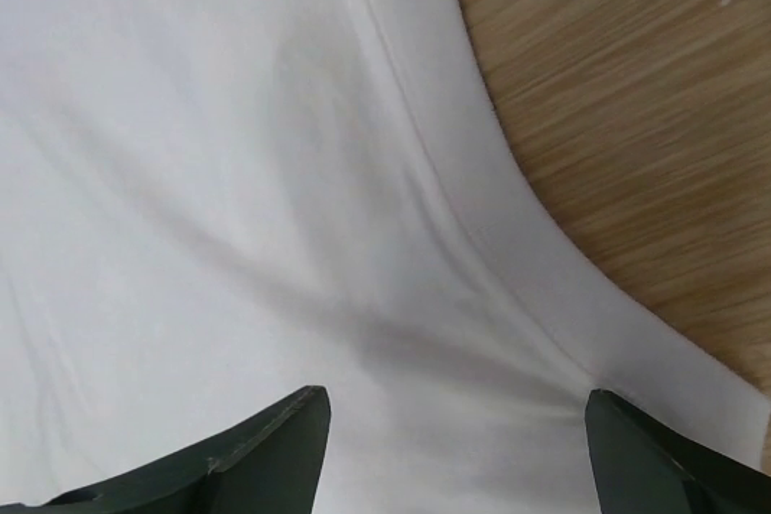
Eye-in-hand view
Q1. Compute the depth of the white cloth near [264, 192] in camera coordinates.
A1. 176 millimetres

Q2. Which way should I jog the tool to line it up with the white cloth, left or right?
A2. Left

